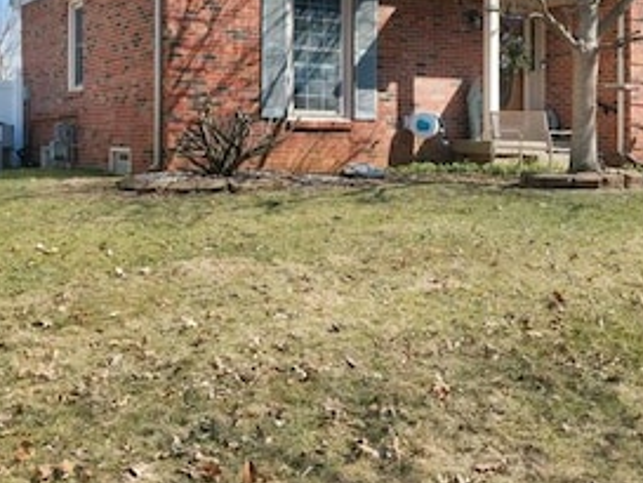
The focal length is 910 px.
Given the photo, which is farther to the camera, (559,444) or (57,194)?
(57,194)

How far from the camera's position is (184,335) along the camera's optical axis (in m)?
5.97

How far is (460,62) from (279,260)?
8.01 meters

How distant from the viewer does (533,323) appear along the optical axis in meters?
5.99

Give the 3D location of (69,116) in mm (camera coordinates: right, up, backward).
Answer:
(-4232, 2186, -16425)

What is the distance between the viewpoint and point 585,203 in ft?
31.0

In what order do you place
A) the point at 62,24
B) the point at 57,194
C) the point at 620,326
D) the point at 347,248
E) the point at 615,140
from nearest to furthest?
the point at 620,326 < the point at 347,248 < the point at 57,194 < the point at 615,140 < the point at 62,24

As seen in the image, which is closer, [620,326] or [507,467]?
[507,467]

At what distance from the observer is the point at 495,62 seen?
13.3m

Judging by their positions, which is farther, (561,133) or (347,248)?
(561,133)

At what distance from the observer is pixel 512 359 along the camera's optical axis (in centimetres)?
546

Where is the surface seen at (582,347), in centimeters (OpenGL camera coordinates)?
(163, -67, -559)

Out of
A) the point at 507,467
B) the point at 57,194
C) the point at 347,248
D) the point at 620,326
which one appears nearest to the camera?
the point at 507,467

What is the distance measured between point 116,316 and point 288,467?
2355 mm

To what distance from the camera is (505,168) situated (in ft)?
42.7

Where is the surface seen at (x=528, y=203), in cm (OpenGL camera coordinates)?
(221, 39, -951)

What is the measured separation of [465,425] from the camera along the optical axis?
4.72 m

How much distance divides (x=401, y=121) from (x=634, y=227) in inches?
255

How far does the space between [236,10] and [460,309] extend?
7.90 m

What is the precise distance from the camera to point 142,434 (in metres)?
4.73

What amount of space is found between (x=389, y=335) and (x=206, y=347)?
1.11 m

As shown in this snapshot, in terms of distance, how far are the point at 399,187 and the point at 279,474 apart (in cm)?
687

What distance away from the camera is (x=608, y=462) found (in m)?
4.33
